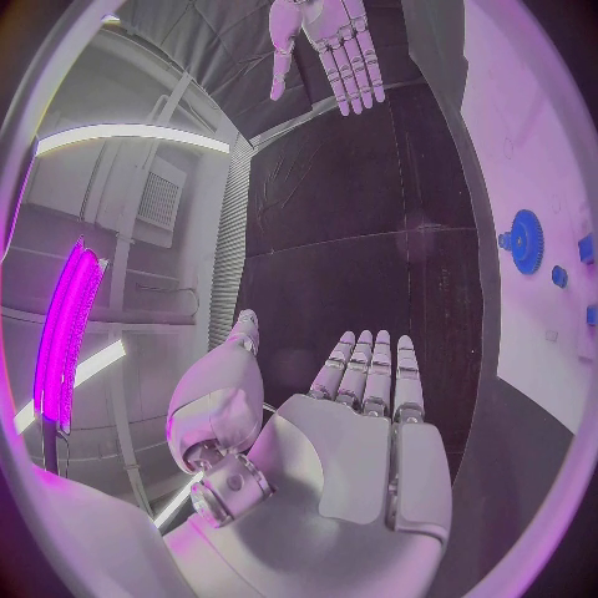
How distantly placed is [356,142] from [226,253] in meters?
1.020

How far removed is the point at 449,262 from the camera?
50.9 centimetres

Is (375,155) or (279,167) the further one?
(279,167)

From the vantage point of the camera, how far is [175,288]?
4.269ft

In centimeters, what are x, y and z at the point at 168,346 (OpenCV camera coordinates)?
(-122.2, 33.7, 124.6)

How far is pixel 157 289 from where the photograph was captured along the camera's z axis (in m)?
1.170

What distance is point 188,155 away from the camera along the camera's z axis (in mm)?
1283

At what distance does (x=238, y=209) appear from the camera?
1.131 m

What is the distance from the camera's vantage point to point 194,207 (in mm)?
1408

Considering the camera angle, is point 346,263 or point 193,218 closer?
point 346,263

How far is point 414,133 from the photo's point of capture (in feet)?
1.823

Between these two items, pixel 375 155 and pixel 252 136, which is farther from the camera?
pixel 252 136

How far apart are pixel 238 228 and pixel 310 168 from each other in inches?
23.32

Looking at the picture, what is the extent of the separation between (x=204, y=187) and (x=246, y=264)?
112.0cm

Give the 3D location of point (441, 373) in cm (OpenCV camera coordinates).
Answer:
(52.2, 21.7, 49.2)

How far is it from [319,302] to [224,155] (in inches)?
67.62

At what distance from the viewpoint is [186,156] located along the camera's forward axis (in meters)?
1.263
